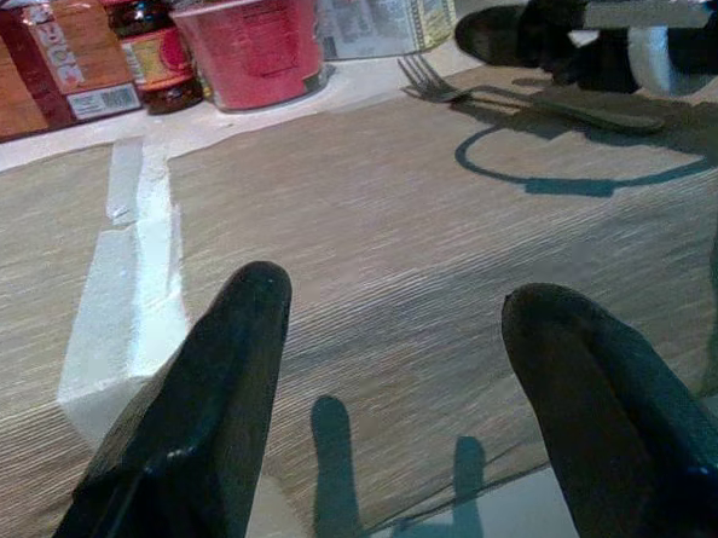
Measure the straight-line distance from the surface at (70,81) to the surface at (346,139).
~35 cm

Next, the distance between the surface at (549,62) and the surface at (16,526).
~28 cm

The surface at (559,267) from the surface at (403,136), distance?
~14 cm

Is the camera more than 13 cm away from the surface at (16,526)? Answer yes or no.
yes

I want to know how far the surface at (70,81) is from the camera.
~49 cm

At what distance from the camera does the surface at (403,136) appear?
~29 cm

